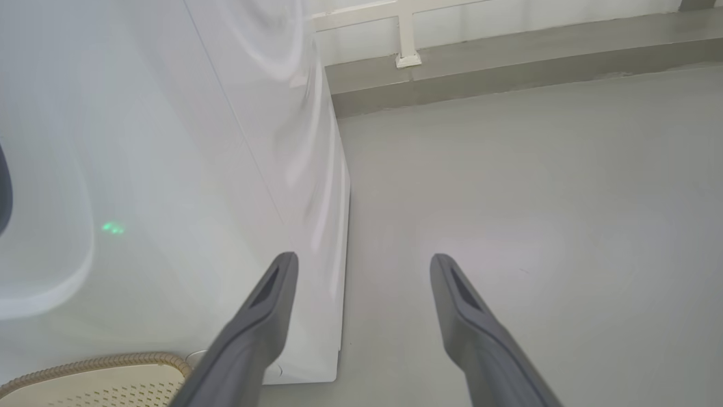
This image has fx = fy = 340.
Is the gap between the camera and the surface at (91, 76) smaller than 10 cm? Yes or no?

no

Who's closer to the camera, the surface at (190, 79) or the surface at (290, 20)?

Of the surface at (290, 20) and the surface at (190, 79), the one nearer the lens is the surface at (190, 79).

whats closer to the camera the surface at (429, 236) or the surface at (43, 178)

The surface at (429, 236) and the surface at (43, 178) differ in depth, and the closer of them is the surface at (43, 178).

